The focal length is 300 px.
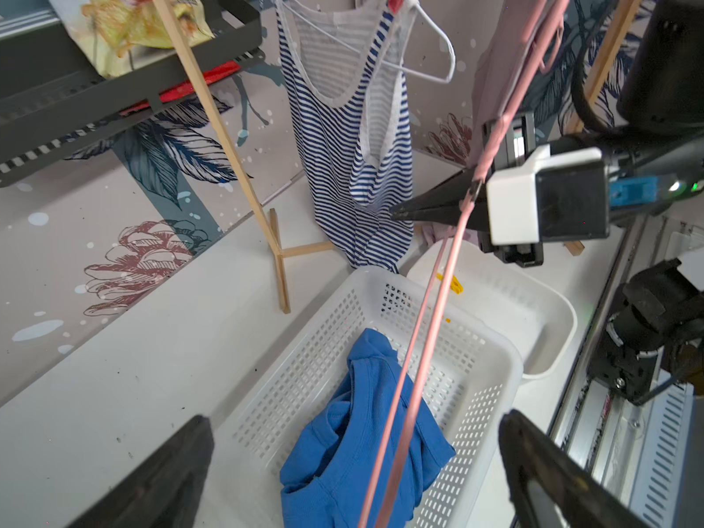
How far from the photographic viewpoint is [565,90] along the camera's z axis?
598 mm

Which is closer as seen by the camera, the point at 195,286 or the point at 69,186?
the point at 69,186

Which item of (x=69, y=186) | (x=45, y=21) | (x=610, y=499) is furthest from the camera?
(x=69, y=186)

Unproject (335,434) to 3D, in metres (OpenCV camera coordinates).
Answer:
(-0.021, 0.193, 0.363)

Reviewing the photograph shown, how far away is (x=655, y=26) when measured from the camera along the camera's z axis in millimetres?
161

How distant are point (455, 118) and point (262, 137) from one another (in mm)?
511

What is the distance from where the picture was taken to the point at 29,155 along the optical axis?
0.34 metres

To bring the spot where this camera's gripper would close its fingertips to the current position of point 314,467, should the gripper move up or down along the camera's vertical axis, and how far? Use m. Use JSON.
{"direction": "down", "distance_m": 0.178}

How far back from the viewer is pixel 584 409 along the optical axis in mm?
431

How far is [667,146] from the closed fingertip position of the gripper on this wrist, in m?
0.24

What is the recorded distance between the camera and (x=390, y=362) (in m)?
0.42

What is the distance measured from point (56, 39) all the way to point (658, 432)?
92.5 centimetres

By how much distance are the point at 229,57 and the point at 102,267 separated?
1.485ft

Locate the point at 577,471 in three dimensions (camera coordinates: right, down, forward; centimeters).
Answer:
(5.3, 4.6, 7.1)

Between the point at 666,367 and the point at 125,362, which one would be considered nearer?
the point at 666,367

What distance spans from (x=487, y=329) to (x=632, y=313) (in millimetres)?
228

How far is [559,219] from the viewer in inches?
5.11

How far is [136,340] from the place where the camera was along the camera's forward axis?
0.56 metres

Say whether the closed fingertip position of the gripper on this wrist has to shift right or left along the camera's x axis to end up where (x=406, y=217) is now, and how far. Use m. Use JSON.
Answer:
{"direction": "right", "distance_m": 0.044}

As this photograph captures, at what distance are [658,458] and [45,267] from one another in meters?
0.97

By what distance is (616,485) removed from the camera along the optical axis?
1.241ft

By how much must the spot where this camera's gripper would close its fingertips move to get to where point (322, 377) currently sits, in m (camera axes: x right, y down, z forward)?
(-0.047, 0.119, 0.379)

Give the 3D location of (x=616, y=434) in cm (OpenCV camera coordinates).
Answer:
(35.9, 21.7, 40.9)

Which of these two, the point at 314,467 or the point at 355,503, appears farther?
the point at 314,467

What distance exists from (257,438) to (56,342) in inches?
18.94

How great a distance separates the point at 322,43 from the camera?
413mm

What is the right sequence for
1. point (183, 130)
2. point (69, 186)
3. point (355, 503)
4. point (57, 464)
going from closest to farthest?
point (355, 503) → point (57, 464) → point (69, 186) → point (183, 130)
